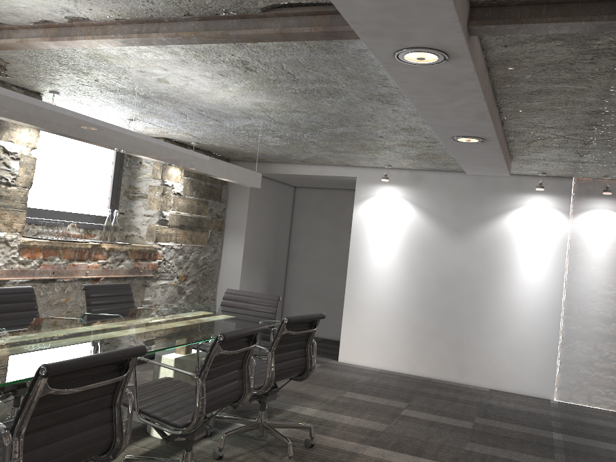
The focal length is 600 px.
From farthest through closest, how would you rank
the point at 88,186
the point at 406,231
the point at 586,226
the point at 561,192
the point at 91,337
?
the point at 406,231, the point at 561,192, the point at 88,186, the point at 586,226, the point at 91,337

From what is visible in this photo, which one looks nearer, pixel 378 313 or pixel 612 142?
pixel 612 142

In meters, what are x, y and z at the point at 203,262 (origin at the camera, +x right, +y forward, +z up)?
(-1.17, 6.80, -0.36)

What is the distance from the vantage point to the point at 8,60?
3.52 metres

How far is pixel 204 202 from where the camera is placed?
22.0 ft

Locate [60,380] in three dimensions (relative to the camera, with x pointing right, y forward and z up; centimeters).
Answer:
(-76, 186, -46)

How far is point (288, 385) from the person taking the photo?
530cm

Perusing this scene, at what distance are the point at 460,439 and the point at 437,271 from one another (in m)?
2.29

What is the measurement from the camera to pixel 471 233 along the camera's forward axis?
6.19 metres

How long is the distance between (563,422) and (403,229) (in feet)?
9.10

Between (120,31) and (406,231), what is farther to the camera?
(406,231)

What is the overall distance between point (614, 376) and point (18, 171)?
397cm

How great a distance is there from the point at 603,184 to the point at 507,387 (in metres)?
3.79

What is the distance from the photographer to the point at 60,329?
2969 millimetres

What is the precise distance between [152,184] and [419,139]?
2756 millimetres

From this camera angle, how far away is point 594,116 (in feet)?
11.4

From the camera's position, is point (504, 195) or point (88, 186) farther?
point (504, 195)

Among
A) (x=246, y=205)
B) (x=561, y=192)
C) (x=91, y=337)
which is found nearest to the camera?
(x=91, y=337)

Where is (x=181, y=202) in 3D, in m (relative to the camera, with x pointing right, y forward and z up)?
(-1.32, 6.29, 0.30)

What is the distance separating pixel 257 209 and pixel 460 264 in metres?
2.53

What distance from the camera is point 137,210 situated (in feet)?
19.7

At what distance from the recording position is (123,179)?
5.96 metres

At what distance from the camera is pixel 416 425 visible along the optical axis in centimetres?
449
